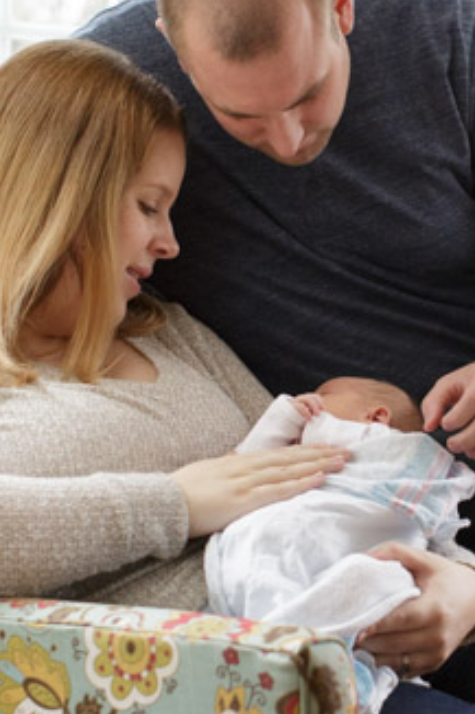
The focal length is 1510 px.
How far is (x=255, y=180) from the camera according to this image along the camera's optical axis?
1.83m

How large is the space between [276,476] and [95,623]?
32 cm

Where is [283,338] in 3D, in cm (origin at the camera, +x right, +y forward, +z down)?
(6, 184, -2)

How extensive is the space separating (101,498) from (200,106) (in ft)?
2.07

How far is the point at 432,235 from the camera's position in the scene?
1866 millimetres

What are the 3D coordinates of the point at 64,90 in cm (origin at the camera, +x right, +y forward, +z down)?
(-19, 164, -29)

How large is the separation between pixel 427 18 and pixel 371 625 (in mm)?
868

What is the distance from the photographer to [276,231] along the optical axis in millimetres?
1844

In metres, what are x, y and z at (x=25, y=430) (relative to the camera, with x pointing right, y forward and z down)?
(-0.21, 1.51, 0.07)

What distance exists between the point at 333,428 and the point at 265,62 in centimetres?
39

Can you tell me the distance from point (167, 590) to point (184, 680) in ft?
1.15

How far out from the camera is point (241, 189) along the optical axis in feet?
6.02

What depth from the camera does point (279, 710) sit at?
3.49 ft

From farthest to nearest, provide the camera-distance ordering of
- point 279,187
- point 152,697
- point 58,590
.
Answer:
point 279,187 → point 58,590 → point 152,697

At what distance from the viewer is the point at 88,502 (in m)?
1.35

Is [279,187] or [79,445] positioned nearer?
[79,445]

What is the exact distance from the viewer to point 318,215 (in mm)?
1845

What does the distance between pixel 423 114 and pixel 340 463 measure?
0.57 m

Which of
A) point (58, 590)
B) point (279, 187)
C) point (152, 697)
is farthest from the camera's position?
point (279, 187)

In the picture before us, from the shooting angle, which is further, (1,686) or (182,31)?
(182,31)

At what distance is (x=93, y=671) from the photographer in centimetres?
115

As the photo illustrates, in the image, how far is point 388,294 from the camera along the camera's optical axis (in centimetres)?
186

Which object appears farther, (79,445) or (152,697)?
(79,445)
